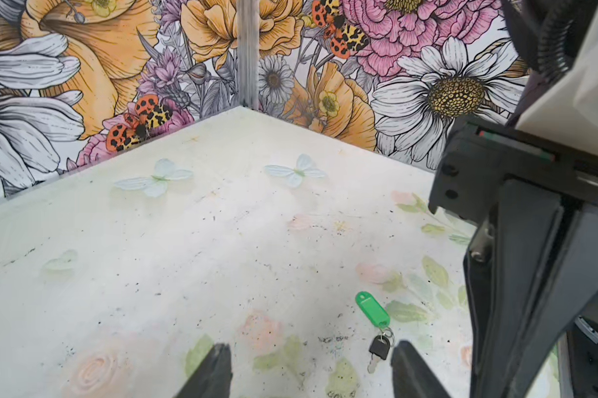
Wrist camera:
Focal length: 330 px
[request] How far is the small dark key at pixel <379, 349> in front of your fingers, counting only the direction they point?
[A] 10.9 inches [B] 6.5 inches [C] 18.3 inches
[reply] [B]
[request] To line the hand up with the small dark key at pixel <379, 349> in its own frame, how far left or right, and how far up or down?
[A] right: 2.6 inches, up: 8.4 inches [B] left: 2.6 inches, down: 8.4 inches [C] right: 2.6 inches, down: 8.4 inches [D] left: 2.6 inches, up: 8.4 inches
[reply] [C]
